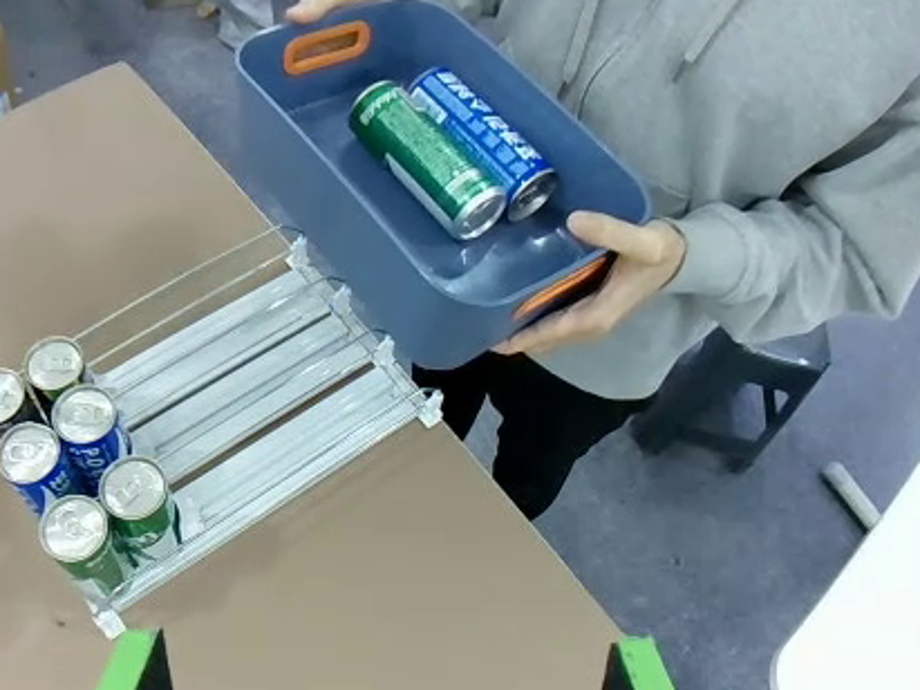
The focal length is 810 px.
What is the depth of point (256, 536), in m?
0.72
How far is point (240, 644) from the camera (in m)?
0.68
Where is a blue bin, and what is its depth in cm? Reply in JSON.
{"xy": [446, 296], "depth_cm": 48.4}
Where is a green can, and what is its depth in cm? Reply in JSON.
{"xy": [460, 196], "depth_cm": 55.5}
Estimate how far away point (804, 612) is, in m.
1.71
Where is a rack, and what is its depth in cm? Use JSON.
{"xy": [247, 377], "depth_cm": 78.6}
